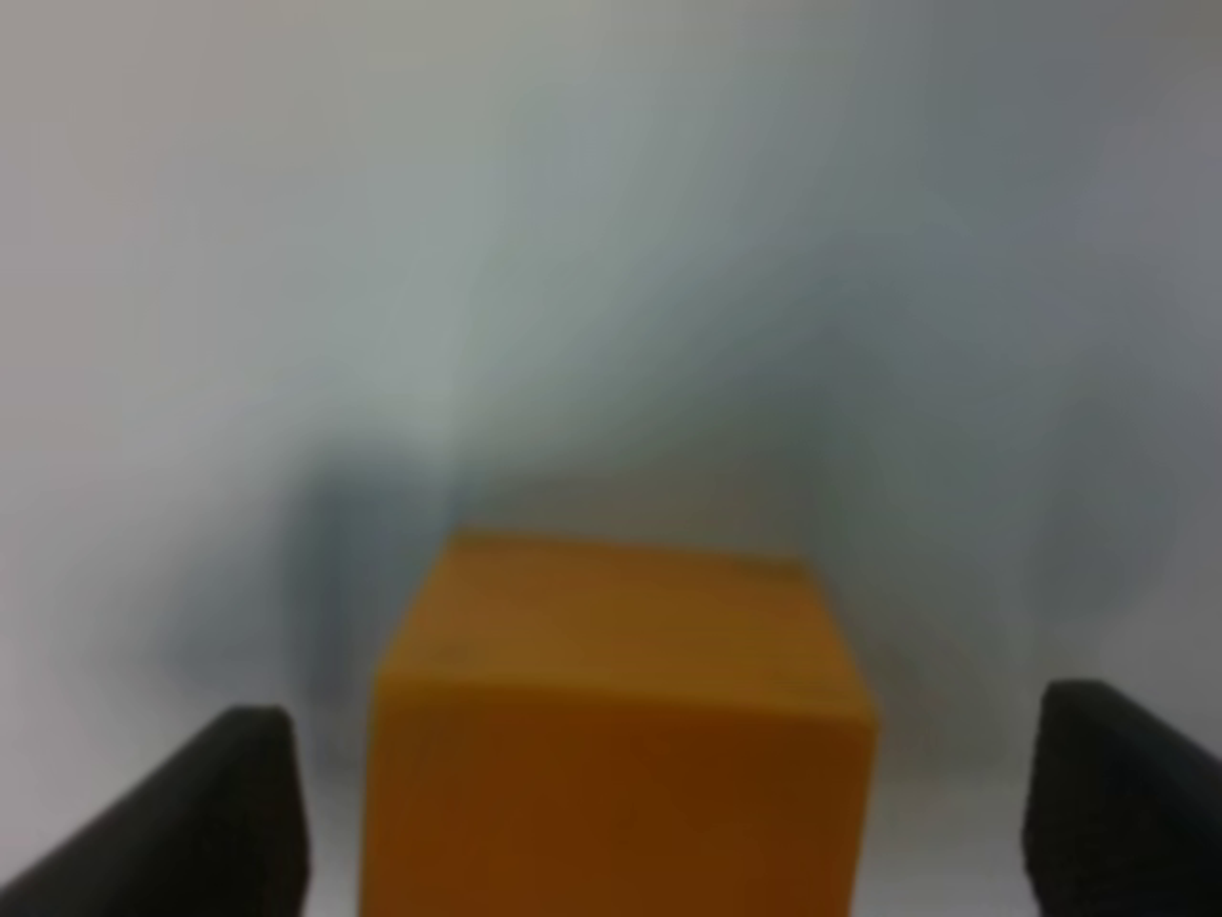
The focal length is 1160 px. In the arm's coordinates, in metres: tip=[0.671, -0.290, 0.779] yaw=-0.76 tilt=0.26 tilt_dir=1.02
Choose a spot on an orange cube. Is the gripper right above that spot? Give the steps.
Orange cube: pixel (621, 726)
Spot straight below the gripper: (639, 749)
Gap right in the picture ≈ -0.001 m
Gap up in the picture ≈ 0.013 m
Picture right, in the arm's axes = (cos(yaw), sin(yaw)) = (cos(-0.76), sin(-0.76)) = (0.725, -0.689)
Picture up, in the arm's axes = (-sin(yaw), cos(yaw)) = (0.689, 0.725)
Move = gap right · picture right + gap up · picture up = -0.001 · (0.725, -0.689) + 0.013 · (0.689, 0.725) = (0.008, 0.010) m
Goal = tip + move = (0.671, -0.290) + (0.008, 0.010) = (0.679, -0.280) m
Distance to move = √(0.008² + 0.010²) = 0.013 m
Lined up (within 0.02 m)? 0.013 < 0.02, so yes
